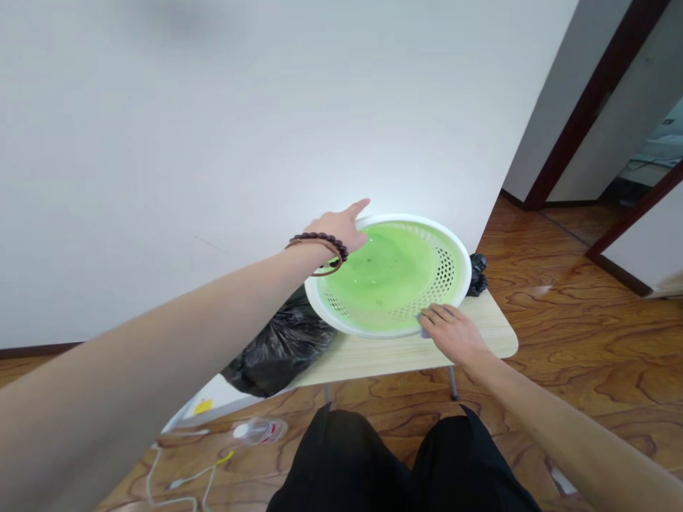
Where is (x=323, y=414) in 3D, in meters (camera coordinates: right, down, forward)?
(-0.029, 0.371, 0.421)

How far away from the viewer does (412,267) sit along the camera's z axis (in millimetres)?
634

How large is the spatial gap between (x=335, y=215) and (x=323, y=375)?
40.5 cm

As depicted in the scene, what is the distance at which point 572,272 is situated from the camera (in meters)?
1.07

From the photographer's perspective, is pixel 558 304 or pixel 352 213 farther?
pixel 558 304

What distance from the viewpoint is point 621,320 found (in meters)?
0.77

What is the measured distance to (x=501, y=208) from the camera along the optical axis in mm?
1734

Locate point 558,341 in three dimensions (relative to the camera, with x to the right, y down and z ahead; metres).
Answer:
(0.930, 0.504, 0.764)

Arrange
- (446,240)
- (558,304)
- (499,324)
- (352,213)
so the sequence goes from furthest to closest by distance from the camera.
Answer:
(558,304), (499,324), (446,240), (352,213)

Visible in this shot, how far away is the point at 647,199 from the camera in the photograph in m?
0.74

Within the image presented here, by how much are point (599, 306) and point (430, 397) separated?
106.8 cm

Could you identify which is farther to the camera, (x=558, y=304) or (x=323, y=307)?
(x=558, y=304)

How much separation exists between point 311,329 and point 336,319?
140 mm

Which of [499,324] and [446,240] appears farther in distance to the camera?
[499,324]

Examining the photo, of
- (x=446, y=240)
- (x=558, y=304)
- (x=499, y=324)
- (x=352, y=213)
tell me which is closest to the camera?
(x=352, y=213)

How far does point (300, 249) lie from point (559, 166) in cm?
215.1

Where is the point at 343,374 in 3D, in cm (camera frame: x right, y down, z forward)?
(0.6, 30.7, 45.7)

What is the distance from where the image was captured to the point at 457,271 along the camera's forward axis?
15.16 inches

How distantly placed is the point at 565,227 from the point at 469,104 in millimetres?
1693

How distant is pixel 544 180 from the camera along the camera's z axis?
4.825 ft

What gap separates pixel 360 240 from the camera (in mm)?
309

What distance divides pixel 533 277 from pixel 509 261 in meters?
0.20

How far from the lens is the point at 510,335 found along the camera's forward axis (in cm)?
43.4
